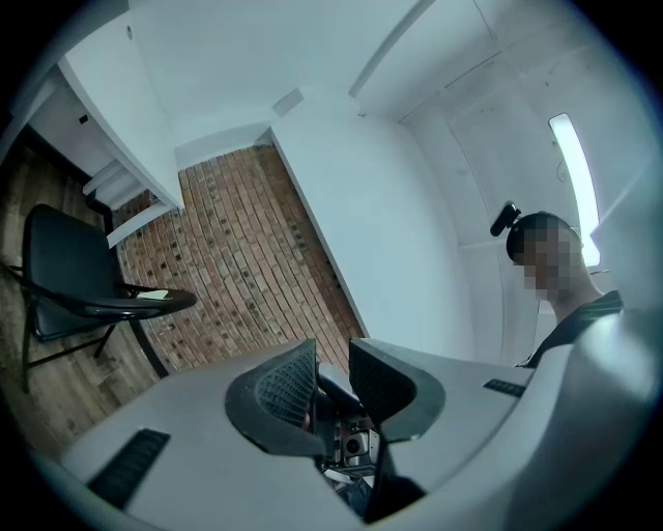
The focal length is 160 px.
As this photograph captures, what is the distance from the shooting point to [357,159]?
1076 millimetres

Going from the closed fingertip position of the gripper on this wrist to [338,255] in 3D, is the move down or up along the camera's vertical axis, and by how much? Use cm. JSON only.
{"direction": "up", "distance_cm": 9.5}

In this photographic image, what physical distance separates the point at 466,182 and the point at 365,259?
1508 millimetres

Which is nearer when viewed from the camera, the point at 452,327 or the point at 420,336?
the point at 420,336

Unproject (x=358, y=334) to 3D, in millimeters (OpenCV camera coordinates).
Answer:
(220, 547, 1114)

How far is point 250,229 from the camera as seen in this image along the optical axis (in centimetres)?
88.8

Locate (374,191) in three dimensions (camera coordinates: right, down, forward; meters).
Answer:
(0.338, -0.540, 1.104)

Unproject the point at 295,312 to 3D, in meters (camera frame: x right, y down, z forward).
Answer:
(-0.216, 0.319, 0.952)

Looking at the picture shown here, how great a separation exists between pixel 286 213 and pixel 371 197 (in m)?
0.62

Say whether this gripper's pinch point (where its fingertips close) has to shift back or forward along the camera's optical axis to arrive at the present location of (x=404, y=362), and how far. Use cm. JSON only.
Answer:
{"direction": "back", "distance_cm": 4.2}

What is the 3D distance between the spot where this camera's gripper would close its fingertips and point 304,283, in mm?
903

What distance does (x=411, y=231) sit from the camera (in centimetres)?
123.1

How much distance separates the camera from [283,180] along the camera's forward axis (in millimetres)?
995

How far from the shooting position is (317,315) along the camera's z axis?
1.01 m

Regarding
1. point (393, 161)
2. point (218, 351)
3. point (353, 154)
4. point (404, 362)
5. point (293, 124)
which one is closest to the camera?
point (404, 362)

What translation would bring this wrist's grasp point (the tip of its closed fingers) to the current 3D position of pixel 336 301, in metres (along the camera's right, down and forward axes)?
(0.035, 0.217, 0.957)

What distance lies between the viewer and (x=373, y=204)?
108.6 centimetres

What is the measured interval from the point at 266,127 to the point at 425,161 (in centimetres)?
169.8

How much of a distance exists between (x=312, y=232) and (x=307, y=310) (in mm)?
519

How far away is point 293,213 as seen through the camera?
100.6 cm

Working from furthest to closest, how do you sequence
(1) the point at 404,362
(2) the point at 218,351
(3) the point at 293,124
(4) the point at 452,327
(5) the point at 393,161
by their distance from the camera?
1. (4) the point at 452,327
2. (5) the point at 393,161
3. (3) the point at 293,124
4. (2) the point at 218,351
5. (1) the point at 404,362

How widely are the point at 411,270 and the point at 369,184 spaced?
2.494 feet

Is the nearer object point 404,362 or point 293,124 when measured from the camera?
point 404,362

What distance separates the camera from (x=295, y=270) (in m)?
0.98

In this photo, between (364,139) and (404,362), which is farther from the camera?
(364,139)

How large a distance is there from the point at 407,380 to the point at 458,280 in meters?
2.08

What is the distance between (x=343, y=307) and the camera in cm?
108.4
